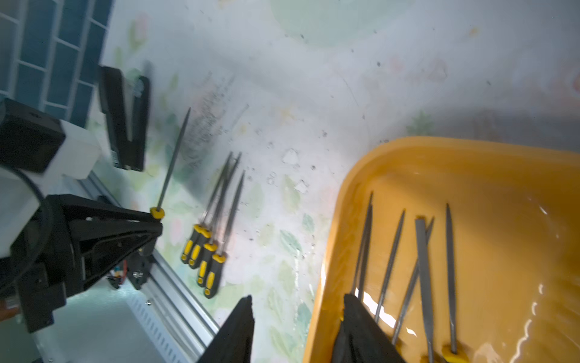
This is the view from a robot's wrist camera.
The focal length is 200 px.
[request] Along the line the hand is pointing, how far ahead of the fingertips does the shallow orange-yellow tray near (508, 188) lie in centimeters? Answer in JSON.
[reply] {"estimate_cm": 8.1}
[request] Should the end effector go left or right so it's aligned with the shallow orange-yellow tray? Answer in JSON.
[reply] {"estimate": "right"}
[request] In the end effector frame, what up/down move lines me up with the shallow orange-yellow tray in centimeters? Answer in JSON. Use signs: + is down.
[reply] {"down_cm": -1.7}
